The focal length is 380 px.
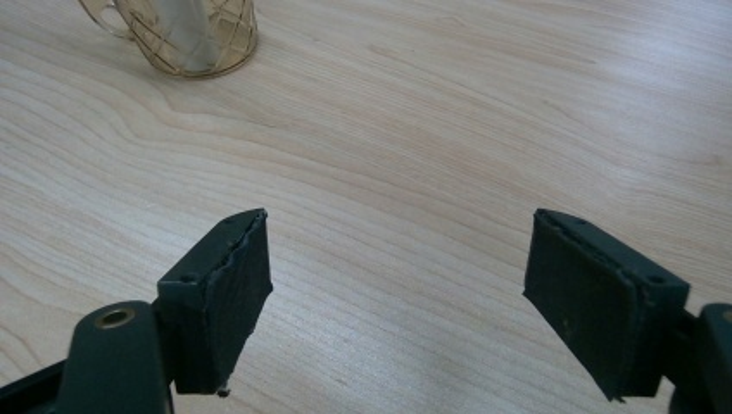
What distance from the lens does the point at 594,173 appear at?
196 mm

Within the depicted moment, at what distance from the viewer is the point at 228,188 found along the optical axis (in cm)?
18.1

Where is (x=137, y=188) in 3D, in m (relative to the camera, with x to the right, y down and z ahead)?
(-0.109, -0.008, 0.179)

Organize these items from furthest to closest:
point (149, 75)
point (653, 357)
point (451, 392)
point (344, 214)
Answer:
point (149, 75), point (344, 214), point (451, 392), point (653, 357)

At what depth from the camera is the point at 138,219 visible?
17.0 centimetres

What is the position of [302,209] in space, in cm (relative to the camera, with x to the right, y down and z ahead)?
(-2.9, 0.1, 17.6)

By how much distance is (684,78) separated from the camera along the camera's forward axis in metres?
0.245

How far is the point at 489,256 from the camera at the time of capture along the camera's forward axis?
16.7cm

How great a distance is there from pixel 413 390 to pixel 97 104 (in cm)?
22.2

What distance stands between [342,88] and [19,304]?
18.2 centimetres

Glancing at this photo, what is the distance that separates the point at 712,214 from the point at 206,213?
24.6 centimetres

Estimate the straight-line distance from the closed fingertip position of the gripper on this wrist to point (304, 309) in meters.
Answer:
0.061

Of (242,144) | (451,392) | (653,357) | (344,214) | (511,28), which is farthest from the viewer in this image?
(511,28)

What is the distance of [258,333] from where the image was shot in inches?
5.68

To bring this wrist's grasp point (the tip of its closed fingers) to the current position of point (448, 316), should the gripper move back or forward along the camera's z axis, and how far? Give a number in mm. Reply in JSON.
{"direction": "forward", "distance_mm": 39}

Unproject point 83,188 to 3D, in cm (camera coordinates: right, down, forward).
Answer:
(-13.4, -0.8, 17.8)

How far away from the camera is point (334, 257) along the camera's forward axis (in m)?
0.163

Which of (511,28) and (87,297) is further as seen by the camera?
(511,28)

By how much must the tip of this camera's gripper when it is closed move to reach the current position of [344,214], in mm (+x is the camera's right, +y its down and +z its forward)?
(-19, -3, 63)

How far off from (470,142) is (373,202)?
0.221 feet

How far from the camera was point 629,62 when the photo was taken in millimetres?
252

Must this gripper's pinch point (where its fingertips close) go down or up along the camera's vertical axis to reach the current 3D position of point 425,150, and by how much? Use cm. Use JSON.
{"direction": "up", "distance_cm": 3.6}

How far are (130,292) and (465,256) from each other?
141mm

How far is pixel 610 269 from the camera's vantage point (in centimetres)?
6.9

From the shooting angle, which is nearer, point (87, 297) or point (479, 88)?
point (87, 297)

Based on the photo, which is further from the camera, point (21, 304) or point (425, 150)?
point (425, 150)

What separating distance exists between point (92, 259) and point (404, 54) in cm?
20.8
